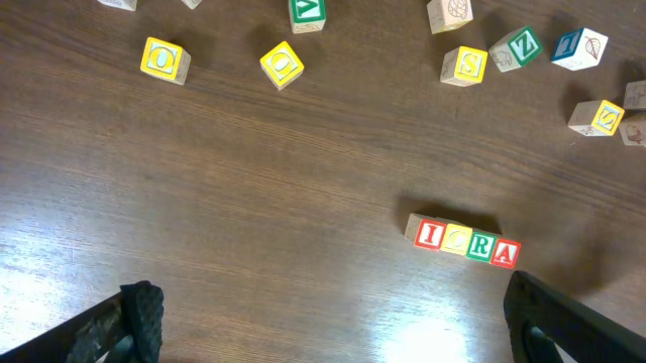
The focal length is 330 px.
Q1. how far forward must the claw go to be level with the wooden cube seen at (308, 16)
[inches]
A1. around 10.5 inches

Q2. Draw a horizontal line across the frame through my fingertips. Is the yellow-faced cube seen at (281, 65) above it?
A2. yes

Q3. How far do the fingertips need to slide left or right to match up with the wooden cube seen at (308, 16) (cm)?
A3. left 1.4 centimetres

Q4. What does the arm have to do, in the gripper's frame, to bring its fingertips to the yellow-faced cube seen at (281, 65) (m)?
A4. left 0.040 metres, up 0.036 metres, forward 0.248 metres

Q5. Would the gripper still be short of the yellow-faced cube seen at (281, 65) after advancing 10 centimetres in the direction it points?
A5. yes

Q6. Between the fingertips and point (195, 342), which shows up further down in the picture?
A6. point (195, 342)

